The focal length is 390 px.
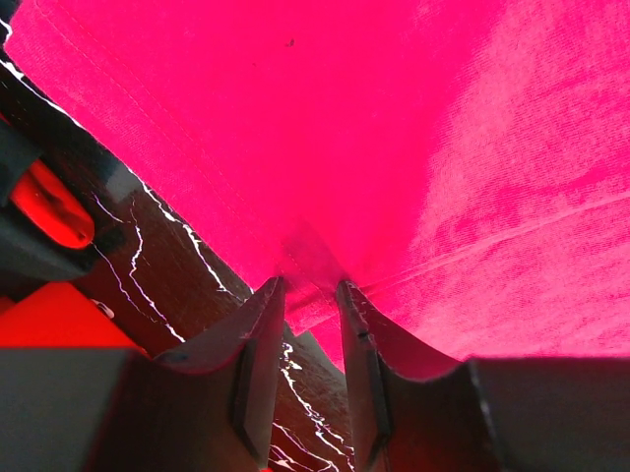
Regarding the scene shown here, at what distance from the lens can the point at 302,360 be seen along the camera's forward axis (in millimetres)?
185

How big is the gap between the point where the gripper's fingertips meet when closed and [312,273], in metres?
0.006

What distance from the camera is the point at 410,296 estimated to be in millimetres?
144

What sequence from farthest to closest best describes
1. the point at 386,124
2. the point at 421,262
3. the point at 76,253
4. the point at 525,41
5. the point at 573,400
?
the point at 76,253 → the point at 421,262 → the point at 386,124 → the point at 525,41 → the point at 573,400

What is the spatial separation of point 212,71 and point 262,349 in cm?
8.5

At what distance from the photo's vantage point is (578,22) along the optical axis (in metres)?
0.089

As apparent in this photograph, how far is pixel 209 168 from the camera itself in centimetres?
13.8

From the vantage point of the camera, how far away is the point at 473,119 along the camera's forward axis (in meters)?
0.108

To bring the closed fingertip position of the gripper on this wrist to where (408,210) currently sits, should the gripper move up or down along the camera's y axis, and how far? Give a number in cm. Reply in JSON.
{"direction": "up", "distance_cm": 2.9}

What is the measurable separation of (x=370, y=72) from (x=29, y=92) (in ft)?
0.434

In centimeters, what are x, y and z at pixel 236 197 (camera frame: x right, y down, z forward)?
(-2.9, -1.6, 14.1)

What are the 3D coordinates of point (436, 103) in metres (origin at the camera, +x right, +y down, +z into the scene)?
(0.034, -0.039, 0.108)

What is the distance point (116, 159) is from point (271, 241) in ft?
0.231

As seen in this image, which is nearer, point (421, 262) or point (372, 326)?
point (372, 326)

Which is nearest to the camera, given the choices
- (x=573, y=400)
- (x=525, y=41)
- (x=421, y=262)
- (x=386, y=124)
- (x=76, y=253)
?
(x=573, y=400)

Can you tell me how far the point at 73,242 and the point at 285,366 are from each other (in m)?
0.113

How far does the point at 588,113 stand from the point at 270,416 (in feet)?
0.386

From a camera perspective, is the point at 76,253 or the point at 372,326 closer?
the point at 372,326

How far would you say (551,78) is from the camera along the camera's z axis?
0.317 feet

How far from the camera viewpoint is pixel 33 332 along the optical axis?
17.6 centimetres

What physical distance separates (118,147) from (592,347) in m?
0.185

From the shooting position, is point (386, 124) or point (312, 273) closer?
point (386, 124)

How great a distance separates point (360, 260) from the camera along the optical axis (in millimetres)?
142

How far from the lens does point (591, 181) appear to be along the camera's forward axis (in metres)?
0.105

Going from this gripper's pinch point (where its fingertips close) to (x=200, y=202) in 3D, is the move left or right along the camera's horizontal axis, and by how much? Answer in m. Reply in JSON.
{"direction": "left", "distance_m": 0.042}

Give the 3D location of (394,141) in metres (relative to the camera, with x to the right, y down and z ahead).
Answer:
(0.024, -0.030, 0.117)

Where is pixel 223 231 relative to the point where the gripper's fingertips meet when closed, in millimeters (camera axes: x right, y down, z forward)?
(-34, -22, 0)
